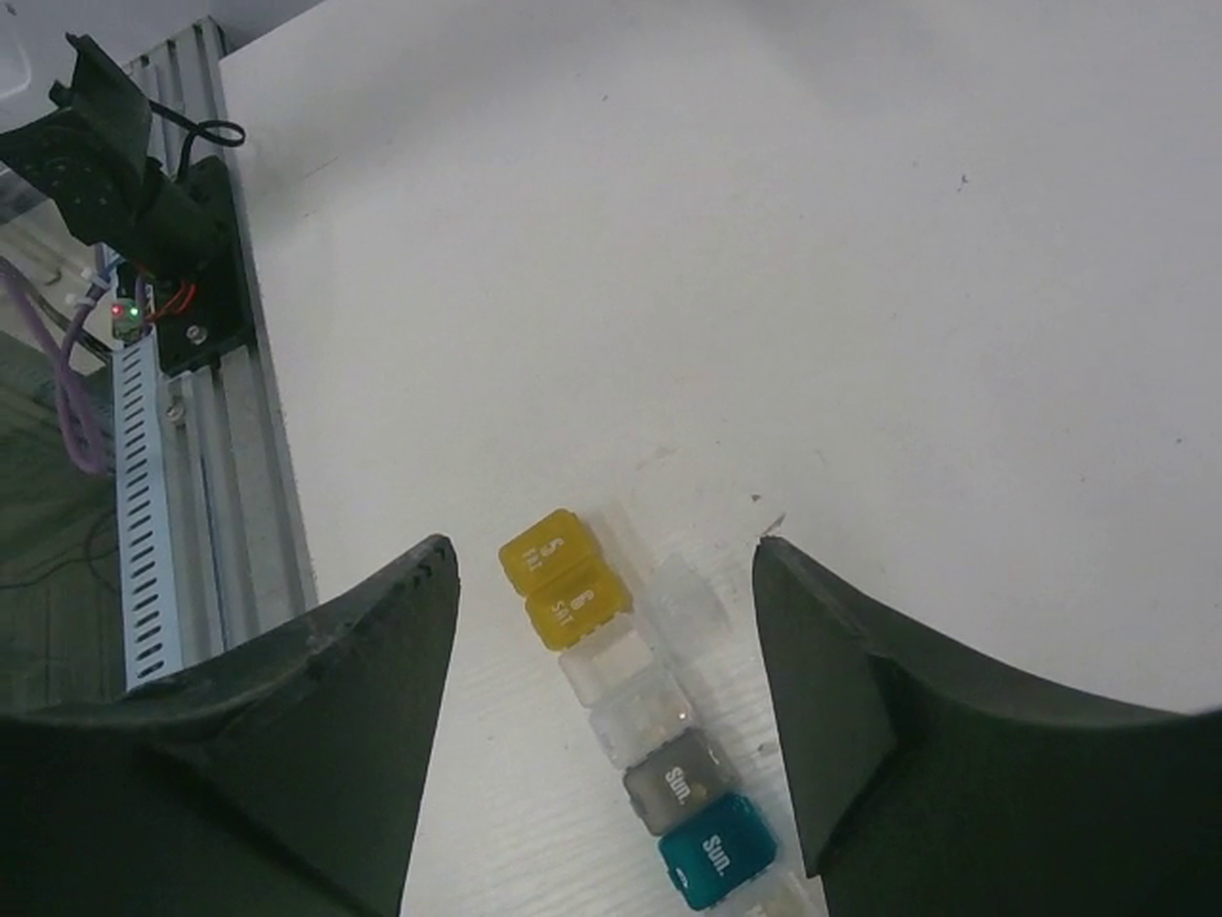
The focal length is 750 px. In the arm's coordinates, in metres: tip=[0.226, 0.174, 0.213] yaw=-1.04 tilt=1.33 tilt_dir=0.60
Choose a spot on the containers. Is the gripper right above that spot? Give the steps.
Containers: pixel (640, 736)
Going straight down, the gripper lands at: (734, 690)
Gap right in the image ≈ -0.041 m
Gap up in the image ≈ -0.019 m
Image right, in the arm's axes = (cos(yaw), sin(yaw)) = (cos(-1.04), sin(-1.04)) = (0.506, -0.862)
Image up, in the arm's axes = (-sin(yaw), cos(yaw)) = (0.862, 0.506)
Move = gap right × image right + gap up × image up = -0.041 × (0.506, -0.862) + (-0.019) × (0.862, 0.506) = (-0.037, 0.026) m
New position = tip + move = (0.226, 0.174) + (-0.037, 0.026) = (0.189, 0.200) m
Length of the move = √((-0.037)² + 0.026²) = 0.045 m
Lined up (within 0.02 m)? 0.045 ≥ 0.02, so no
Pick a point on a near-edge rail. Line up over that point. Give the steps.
Near-edge rail: pixel (182, 497)
Going straight down, the gripper lands at: (734, 690)
Gap right in the image ≈ -0.339 m
Gap up in the image ≈ 0.128 m
Image right, in the arm's axes = (cos(yaw), sin(yaw)) = (cos(-1.04), sin(-1.04)) = (0.506, -0.862)
Image up, in the arm's axes = (-sin(yaw), cos(yaw)) = (0.862, 0.506)
Move = gap right × image right + gap up × image up = -0.339 × (0.506, -0.862) + 0.128 × (0.862, 0.506) = (-0.061, 0.357) m
New position = tip + move = (0.226, 0.174) + (-0.061, 0.357) = (0.165, 0.531) m
Length of the move = √((-0.061)² + 0.357²) = 0.362 m
Already lined up (within 0.02 m)? 0.362 ≥ 0.02, so no
